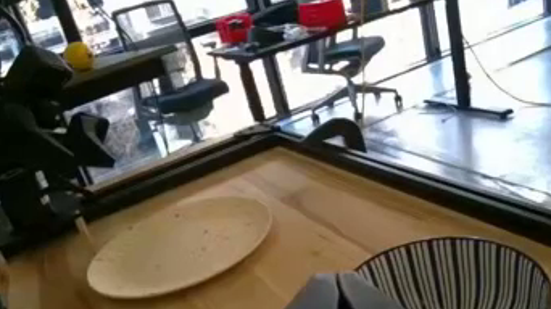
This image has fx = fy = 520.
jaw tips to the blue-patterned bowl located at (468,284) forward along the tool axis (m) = 0.214
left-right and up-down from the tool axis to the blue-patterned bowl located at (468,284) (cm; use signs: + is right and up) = (10.9, -11.7)
